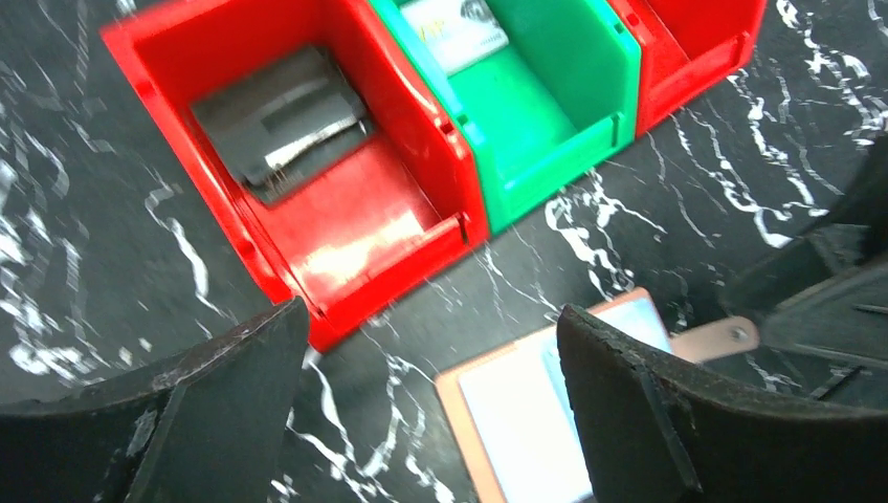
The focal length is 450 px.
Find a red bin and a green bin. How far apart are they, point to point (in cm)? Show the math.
Red bin: pixel (340, 246), depth ≈ 28.5 cm
Green bin: pixel (540, 102), depth ≈ 32.5 cm
Offset across the image ≈ 17.1 cm
Depth offset = 32.5 − 28.5 = 4.0 cm
Distance = √(offset across the image² + depth offset²) = √(17.1² + 4.0²) = 17.6 cm
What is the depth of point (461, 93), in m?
0.316
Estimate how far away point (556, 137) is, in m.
0.322
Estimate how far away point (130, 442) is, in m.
0.064
